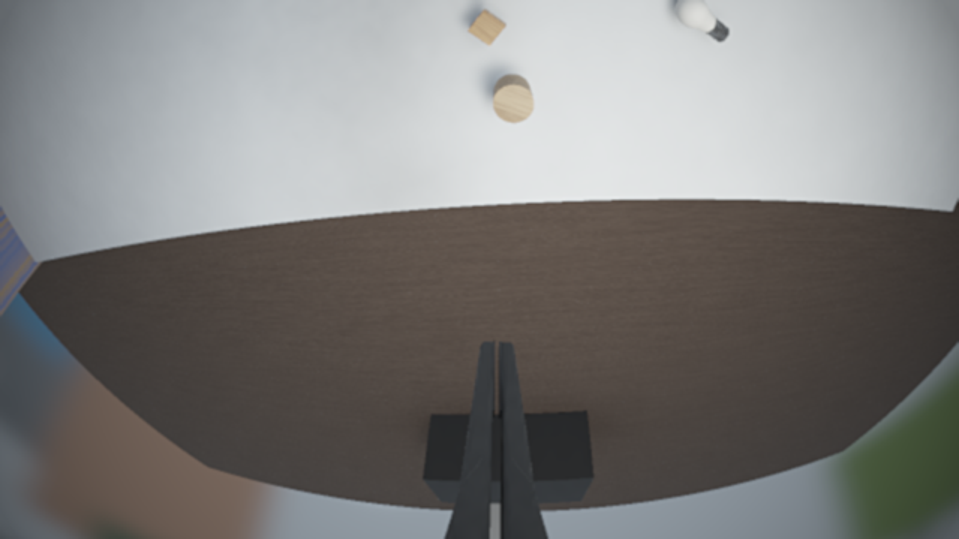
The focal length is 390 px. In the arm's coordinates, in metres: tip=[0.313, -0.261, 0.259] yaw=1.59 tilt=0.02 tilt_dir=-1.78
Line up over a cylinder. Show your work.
Cylinder: at (513, 99)
Going straight down, the gripper lands at: (500, 109)
Gap right in the picture ≈ 0.009 m
Gap up in the picture ≈ 0.009 m
Picture right, in the arm's axes = (cos(yaw), sin(yaw)) = (cos(1.59), sin(1.59)) = (-0.019, 1.000)
Picture up, in the arm's axes = (-sin(yaw), cos(yaw)) = (-1.000, -0.019)
Move = gap right · picture right + gap up · picture up = 0.009 · (-0.019, 1.000) + 0.009 · (-1.000, -0.019) = (-0.009, 0.009) m
New position = tip + move = (0.313, -0.261) + (-0.009, 0.009) = (0.304, -0.252) m
Distance to move = √((-0.009)² + 0.009²) = 0.013 m
Lined up before moving (within 0.02 m)? 0.013 < 0.02, so yes
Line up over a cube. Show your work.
Cube: at (487, 27)
Going straight down, the gripper lands at: (500, 109)
Gap right in the picture ≈ -0.012 m
Gap up in the picture ≈ 0.062 m
Picture right, in the arm's axes = (cos(yaw), sin(yaw)) = (cos(1.59), sin(1.59)) = (-0.019, 1.000)
Picture up, in the arm's axes = (-sin(yaw), cos(yaw)) = (-1.000, -0.019)
Move = gap right · picture right + gap up · picture up = -0.012 · (-0.019, 1.000) + 0.062 · (-1.000, -0.019) = (-0.062, -0.013) m
New position = tip + move = (0.313, -0.261) + (-0.062, -0.013) = (0.251, -0.274) m
Distance to move = √((-0.062)² + (-0.013)²) = 0.063 m
Lined up before moving (within 0.02 m)? 0.063 ≥ 0.02, so no
